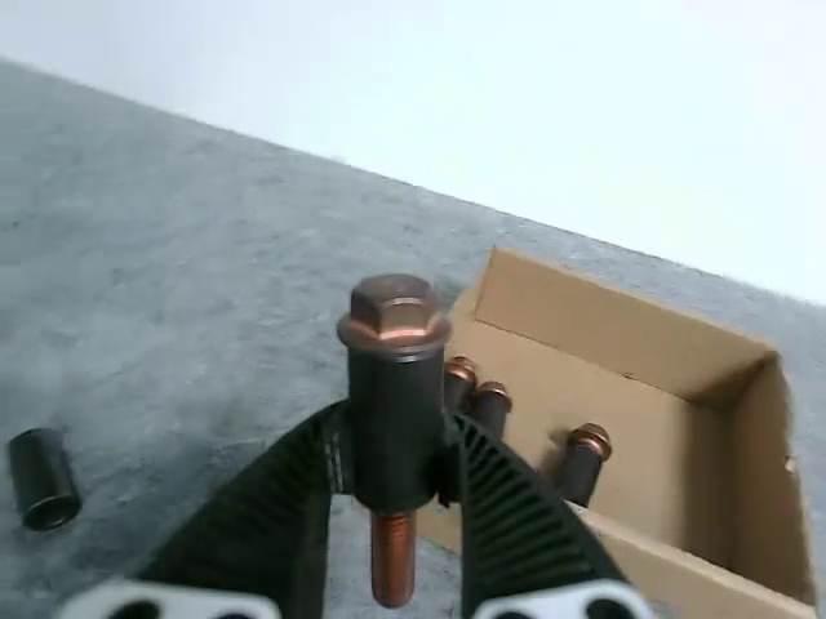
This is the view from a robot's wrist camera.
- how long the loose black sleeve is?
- approx. 3.7 centimeters
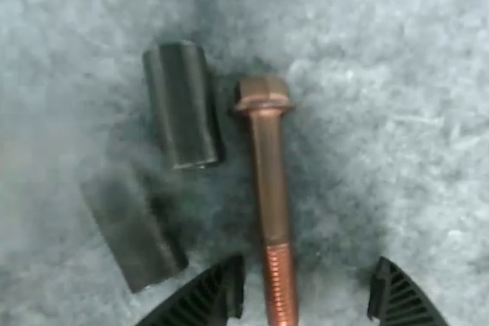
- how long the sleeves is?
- approx. 3.4 centimeters
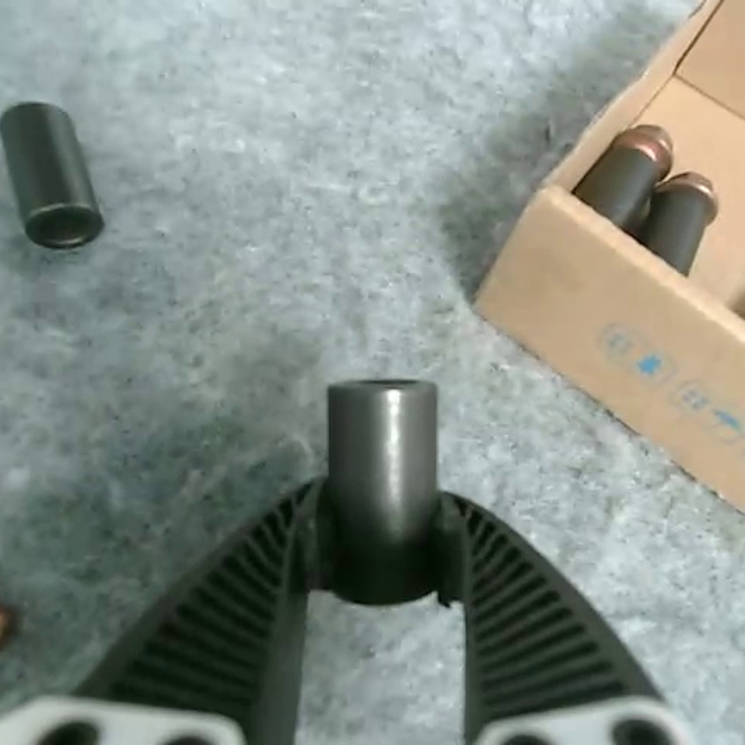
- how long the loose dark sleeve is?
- approx. 3.8 centimeters
